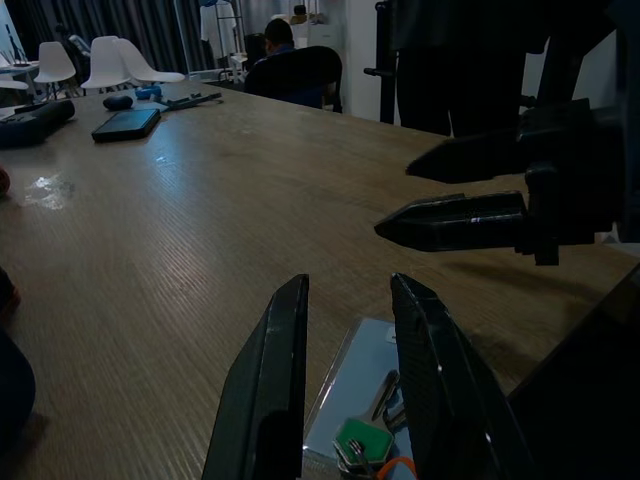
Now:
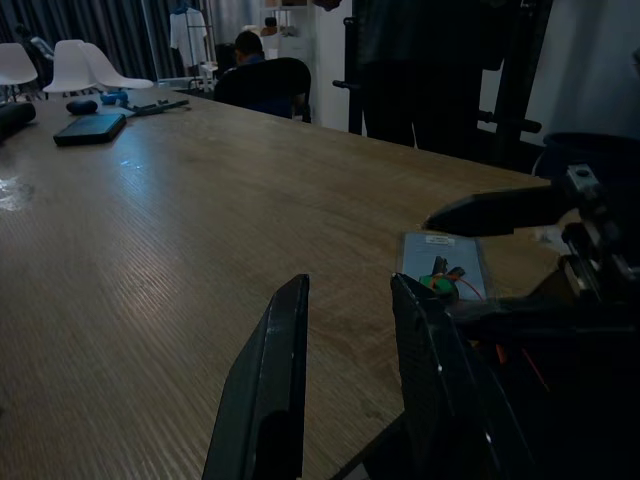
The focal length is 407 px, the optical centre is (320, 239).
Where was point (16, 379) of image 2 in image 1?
[61, 387]
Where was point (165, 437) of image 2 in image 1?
hidden
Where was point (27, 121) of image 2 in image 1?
[67, 118]
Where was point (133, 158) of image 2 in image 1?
[168, 154]
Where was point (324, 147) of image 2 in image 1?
[360, 139]
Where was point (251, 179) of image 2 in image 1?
[287, 174]
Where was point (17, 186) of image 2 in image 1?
[58, 184]
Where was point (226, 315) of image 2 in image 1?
hidden
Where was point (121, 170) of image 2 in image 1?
[157, 166]
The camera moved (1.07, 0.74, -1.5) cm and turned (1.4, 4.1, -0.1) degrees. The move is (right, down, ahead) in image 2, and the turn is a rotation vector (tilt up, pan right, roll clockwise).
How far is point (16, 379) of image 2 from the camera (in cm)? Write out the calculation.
In image 1: (61, 387)
Lens distortion: small
Without the rotation = (61, 387) rotated by (-1.4, -4.1, 0.1) degrees = (15, 406)
Parallax in y = 406 − 379 = 27 px
Pixels from centre = 406 − 239 = 167 px
Depth = (focal length × move down − pixels from centre × move ahead) ÷ parallax = (407 × 0.74 − 167 × (-1.5)) ÷ 27 = (301.18 − (-250.5)) ÷ 27 = 551.68 ÷ 27 = 20.4 cm
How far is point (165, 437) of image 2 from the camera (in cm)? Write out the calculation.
In image 1: hidden, so can't triangulate
Depth ≈ 17.4 cm
